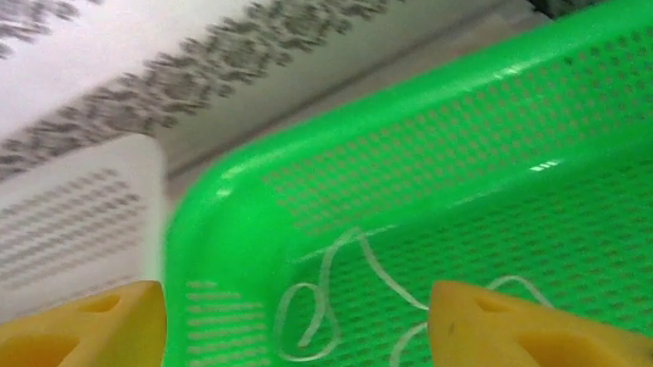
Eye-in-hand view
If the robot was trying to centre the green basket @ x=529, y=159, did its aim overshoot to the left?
yes
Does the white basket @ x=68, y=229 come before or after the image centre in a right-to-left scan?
after
